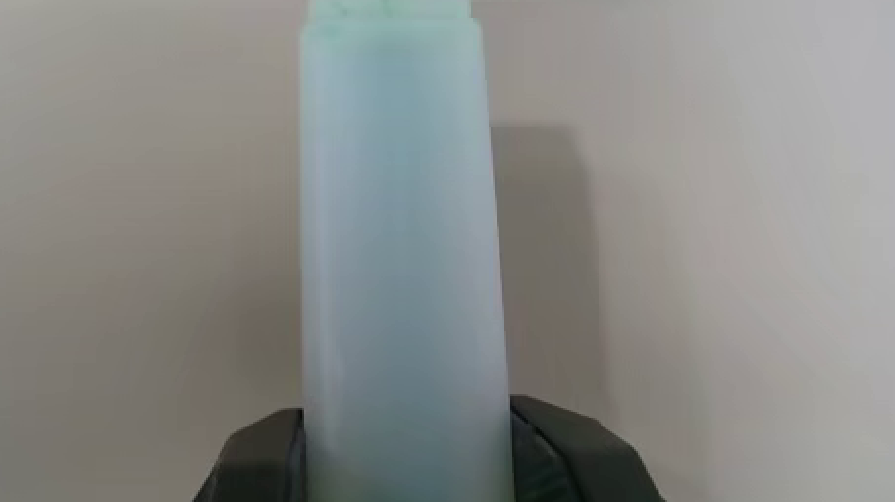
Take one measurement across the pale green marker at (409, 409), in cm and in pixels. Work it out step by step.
Physical size ≈ 2.2 cm
Opposite edges: (306, 411), (506, 408)
Size in pixels = √((506 - 306)² + (411 - 408)²) = 200 px
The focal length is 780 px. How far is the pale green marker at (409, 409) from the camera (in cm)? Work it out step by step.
Distance = focal length × physical size / size in pixels = 780 × 2.2 / 200 = 8.6 cm
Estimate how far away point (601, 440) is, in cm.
7.7
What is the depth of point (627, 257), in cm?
12.9
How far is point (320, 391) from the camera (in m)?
0.09
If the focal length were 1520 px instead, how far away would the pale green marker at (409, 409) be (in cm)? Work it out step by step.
Distance = focal length × physical size / size in pixels = 1520 × 2.2 / 200 = 16.7 cm
